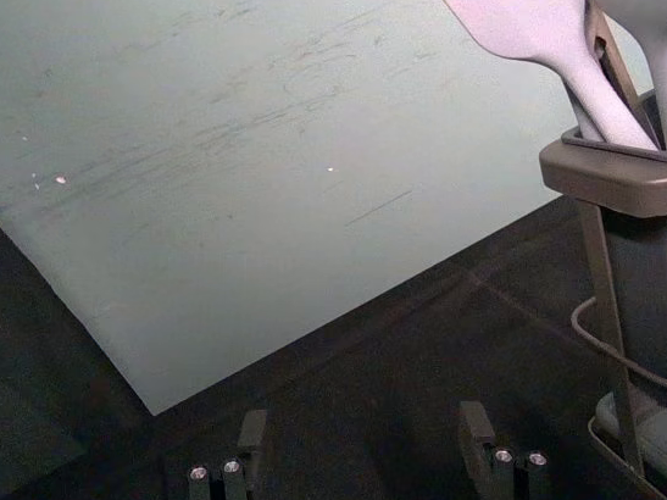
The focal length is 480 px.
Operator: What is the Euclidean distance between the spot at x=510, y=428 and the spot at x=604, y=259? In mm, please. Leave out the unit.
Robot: 140
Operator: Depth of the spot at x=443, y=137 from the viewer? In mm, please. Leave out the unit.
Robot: 737
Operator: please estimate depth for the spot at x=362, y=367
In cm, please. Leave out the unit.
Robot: 37.0
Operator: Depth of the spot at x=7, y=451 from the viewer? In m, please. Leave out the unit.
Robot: 0.563
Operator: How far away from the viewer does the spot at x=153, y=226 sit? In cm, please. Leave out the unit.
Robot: 65.3
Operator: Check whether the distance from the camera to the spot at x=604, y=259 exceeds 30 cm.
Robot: No
